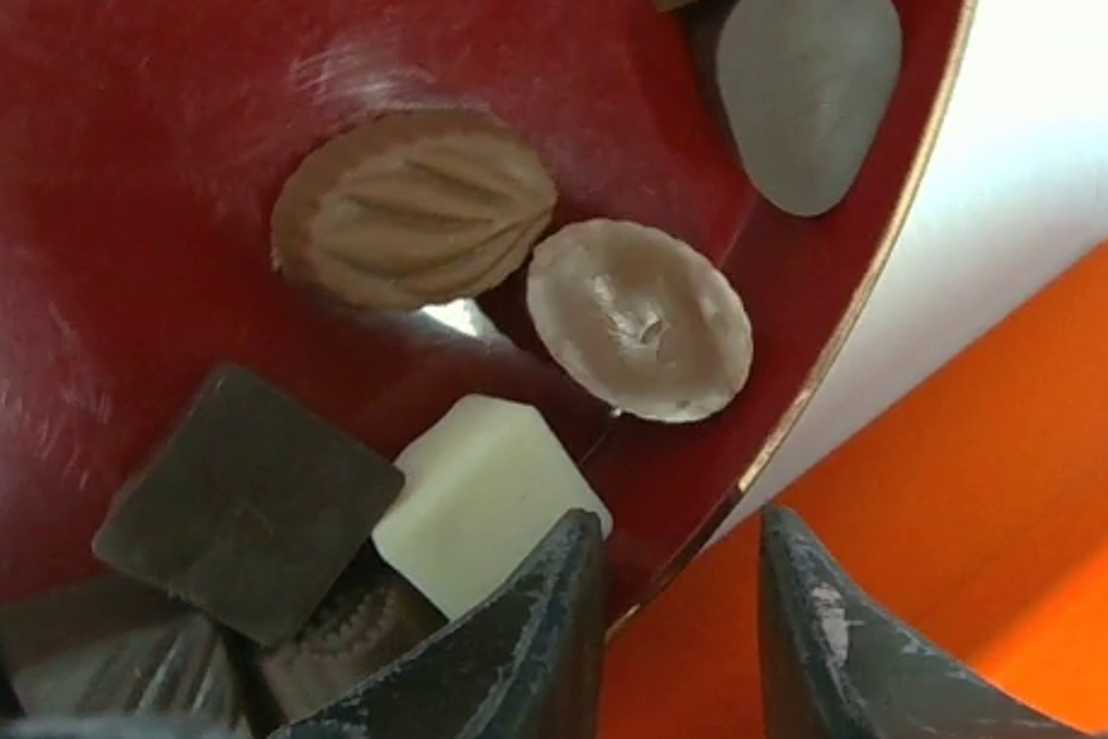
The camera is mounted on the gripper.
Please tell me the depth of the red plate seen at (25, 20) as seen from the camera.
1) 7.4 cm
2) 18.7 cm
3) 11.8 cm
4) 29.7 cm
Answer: 3)
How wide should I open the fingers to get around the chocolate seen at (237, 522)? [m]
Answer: 0.026 m
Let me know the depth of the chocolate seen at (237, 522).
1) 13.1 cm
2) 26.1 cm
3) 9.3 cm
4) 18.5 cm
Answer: 1)
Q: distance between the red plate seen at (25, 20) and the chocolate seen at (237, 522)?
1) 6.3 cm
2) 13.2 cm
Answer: 1)
